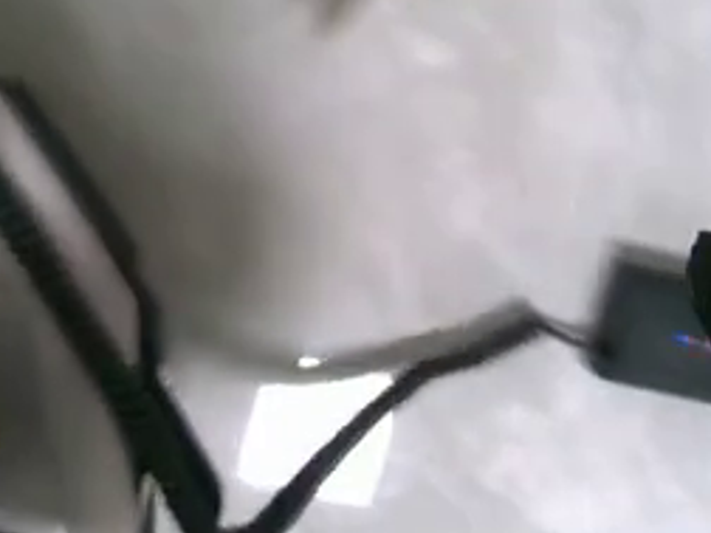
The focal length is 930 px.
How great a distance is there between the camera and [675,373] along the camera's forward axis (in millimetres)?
754

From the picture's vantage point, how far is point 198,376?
2.495 feet

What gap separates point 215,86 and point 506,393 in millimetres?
351

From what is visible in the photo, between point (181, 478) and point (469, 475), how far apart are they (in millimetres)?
326

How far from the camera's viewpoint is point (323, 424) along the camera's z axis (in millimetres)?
778

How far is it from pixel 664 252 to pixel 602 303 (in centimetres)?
6.6

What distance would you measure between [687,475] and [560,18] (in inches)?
15.84

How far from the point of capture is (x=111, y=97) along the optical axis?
2.352ft

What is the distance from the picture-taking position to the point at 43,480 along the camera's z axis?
1.626 feet

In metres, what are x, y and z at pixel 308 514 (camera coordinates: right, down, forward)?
(-0.041, 0.211, 0.783)

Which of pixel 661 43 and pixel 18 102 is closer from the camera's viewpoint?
pixel 18 102

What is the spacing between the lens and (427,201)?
2.501 ft

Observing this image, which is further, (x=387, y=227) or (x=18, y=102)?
(x=387, y=227)

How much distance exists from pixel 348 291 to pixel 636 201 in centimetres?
24.8

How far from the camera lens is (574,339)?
793mm

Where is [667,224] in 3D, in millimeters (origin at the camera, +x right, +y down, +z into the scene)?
(256, -35, 788)

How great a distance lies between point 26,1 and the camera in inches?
27.44

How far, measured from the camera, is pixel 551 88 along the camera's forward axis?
76.3 centimetres

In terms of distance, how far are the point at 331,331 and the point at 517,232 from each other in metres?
0.173

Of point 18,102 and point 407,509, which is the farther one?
point 407,509

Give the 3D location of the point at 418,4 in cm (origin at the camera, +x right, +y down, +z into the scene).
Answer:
(4.9, -20.8, 73.9)
